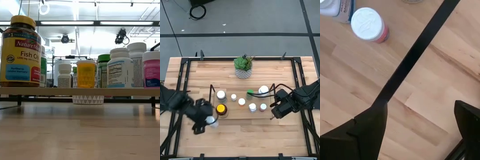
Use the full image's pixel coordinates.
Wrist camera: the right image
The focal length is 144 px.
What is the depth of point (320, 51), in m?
0.30
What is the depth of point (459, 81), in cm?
31.9
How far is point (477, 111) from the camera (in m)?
0.08
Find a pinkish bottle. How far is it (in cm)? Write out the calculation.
Position in the image: (370, 25)
Opposite edges: (358, 37), (380, 16)
Apparent span = √((380 − 358)² + (37 − 16)²) = 30 px
Physical span ≈ 3.8 cm
Distance = focal length × physical span ÷ apparent span = 144 × 3.8 ÷ 30 = 18.2 cm
